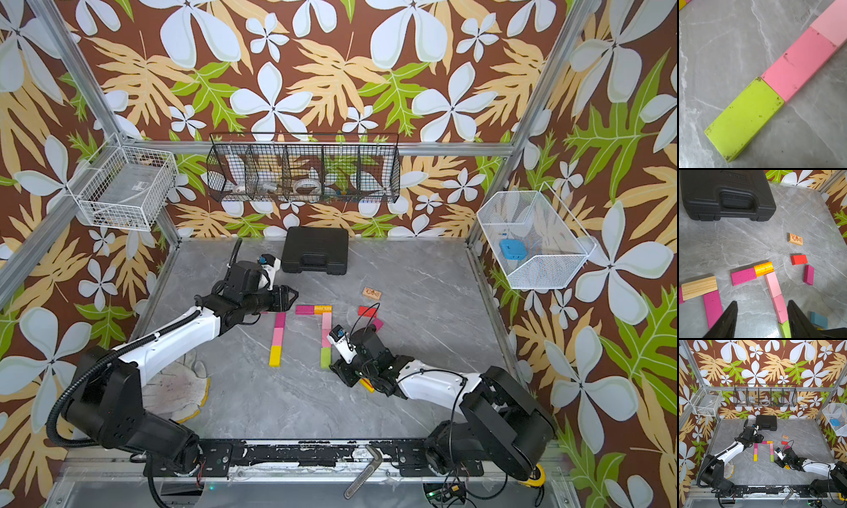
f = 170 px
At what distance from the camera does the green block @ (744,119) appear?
roughly 5.0 inches
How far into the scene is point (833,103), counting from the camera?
roughly 5.7 inches
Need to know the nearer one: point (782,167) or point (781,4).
point (782,167)
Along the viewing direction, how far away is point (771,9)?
roughly 6.9 inches
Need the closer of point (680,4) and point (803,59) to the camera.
point (803,59)
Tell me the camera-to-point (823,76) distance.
roughly 6.0 inches
